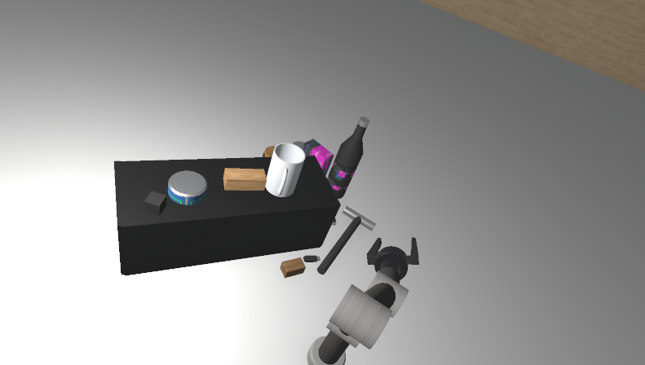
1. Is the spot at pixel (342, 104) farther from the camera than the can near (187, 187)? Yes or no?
yes
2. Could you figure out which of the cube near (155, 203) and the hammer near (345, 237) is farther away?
hammer
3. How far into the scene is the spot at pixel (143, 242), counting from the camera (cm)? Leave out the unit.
86.9
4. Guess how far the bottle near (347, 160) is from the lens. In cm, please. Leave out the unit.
122.2
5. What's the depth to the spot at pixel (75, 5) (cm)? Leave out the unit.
176.2
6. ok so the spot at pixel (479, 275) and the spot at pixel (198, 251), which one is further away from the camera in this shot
spot at pixel (479, 275)
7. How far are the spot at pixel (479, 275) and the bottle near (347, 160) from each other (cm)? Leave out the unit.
56.3
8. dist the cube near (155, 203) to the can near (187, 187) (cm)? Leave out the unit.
8.0
